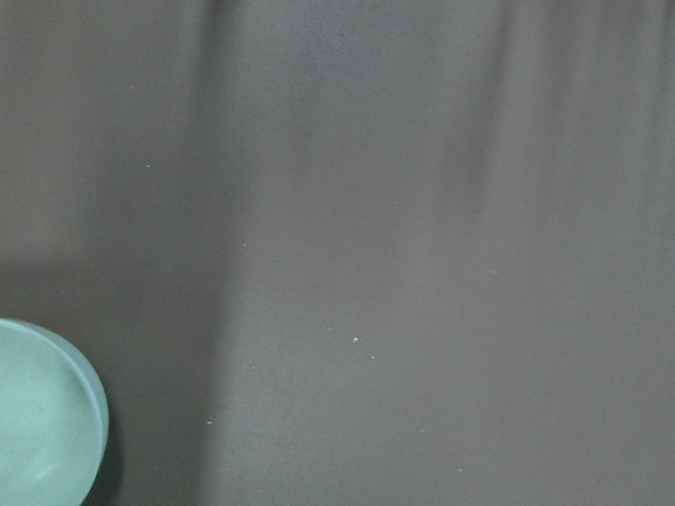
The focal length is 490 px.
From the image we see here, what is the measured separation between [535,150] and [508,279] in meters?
0.094

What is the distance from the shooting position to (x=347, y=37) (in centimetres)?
33.2

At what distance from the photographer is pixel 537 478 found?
35.3 centimetres

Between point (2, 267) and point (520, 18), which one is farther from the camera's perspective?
point (520, 18)

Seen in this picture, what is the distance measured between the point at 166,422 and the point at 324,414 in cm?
10.7

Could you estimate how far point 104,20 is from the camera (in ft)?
1.046

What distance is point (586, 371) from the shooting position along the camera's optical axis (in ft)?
1.159

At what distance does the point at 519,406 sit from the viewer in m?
0.350

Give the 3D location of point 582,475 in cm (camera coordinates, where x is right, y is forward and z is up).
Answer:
(17.8, 35.5, -16.4)

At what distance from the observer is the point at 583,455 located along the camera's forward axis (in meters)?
0.355

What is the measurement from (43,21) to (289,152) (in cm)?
17.9

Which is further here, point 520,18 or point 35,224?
point 520,18

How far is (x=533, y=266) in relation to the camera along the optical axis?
0.347 meters

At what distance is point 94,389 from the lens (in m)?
0.280

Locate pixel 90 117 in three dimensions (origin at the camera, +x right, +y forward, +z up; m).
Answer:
(-0.163, 0.320, 0.088)

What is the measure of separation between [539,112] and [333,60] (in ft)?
0.488

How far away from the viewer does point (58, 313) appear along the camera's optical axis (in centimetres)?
32.3

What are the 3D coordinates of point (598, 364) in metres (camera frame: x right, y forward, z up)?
(0.189, 0.354, -0.082)

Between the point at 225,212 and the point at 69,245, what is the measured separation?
0.104 m

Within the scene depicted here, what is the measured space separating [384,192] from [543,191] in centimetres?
11.4
